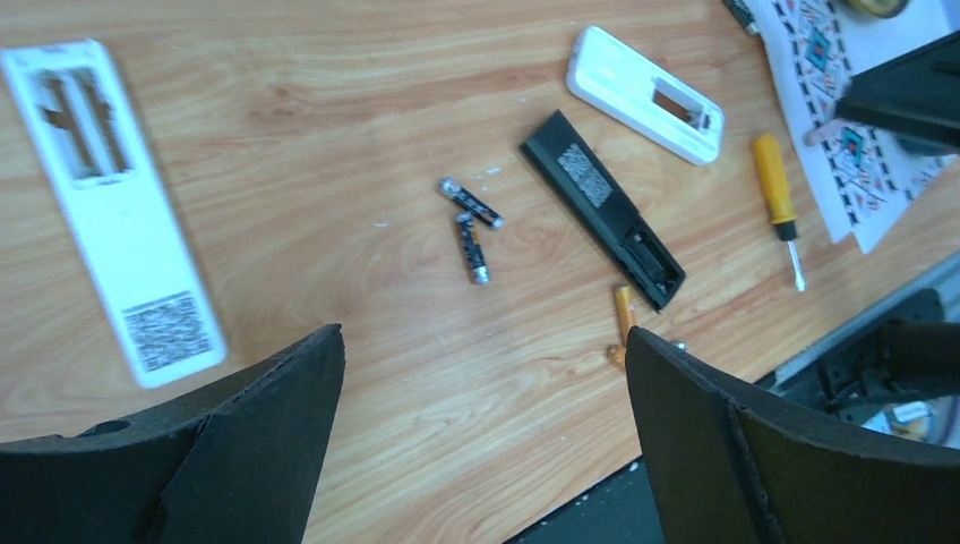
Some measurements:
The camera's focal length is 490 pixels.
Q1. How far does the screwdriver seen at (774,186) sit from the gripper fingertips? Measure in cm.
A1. 35.2 cm.

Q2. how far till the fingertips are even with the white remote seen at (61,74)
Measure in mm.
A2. 110 mm.

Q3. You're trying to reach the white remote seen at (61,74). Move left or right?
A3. Left.

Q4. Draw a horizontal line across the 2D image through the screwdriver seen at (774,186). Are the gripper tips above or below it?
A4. Below.

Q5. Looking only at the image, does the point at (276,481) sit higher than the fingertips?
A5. No.

